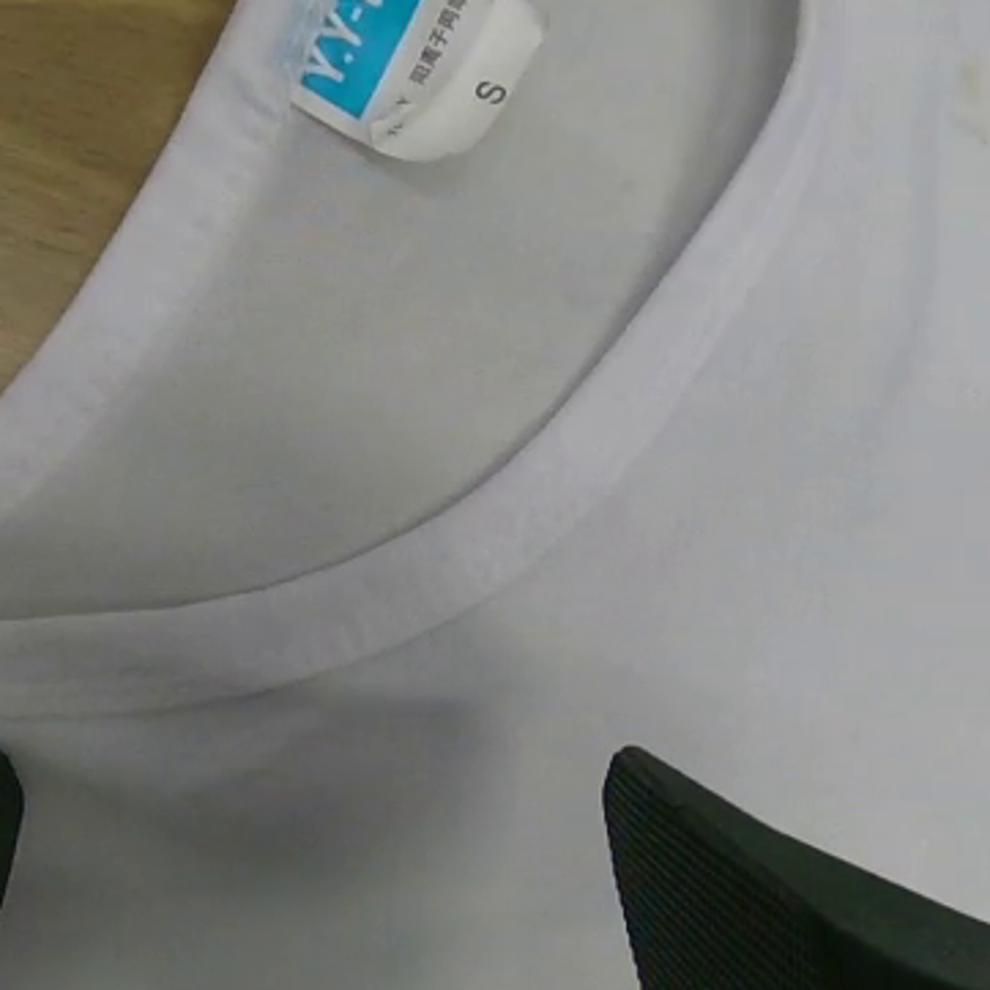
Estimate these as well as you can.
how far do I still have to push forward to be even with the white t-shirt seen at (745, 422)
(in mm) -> 58 mm
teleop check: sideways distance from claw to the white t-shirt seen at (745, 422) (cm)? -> right: 7.1 cm
